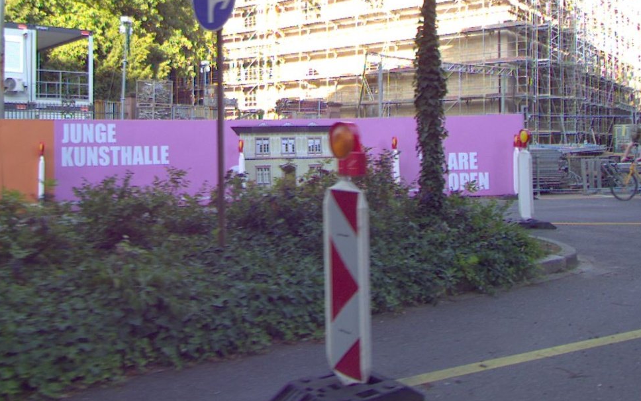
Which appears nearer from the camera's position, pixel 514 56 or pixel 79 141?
pixel 79 141

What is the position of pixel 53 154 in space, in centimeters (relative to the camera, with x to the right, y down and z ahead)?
(-581, -94, 1358)

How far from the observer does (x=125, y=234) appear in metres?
6.04

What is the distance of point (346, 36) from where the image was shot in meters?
48.3

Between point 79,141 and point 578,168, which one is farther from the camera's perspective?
point 578,168

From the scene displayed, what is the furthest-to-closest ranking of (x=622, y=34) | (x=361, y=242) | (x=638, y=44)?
(x=638, y=44) > (x=622, y=34) > (x=361, y=242)

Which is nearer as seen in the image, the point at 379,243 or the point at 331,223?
the point at 331,223

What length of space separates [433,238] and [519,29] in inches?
1565

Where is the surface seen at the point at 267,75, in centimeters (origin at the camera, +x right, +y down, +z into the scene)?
(-413, -937, 5068)

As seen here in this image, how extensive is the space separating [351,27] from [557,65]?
45.7 feet

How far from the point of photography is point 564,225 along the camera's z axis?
11051 millimetres

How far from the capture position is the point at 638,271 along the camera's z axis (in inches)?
310

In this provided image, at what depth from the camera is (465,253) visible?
6694mm

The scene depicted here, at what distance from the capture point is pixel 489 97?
42.5 metres

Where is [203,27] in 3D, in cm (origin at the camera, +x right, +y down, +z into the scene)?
(-98, -140, 533)

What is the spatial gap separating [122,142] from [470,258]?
9.75 metres

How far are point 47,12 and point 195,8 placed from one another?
104ft

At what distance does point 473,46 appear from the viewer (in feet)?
141

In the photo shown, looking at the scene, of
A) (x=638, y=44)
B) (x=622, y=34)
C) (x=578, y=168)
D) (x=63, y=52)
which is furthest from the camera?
(x=638, y=44)

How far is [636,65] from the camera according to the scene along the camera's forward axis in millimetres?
65760

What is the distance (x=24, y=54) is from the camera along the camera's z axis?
22082 mm

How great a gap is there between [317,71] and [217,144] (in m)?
33.5

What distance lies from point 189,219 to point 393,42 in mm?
40970
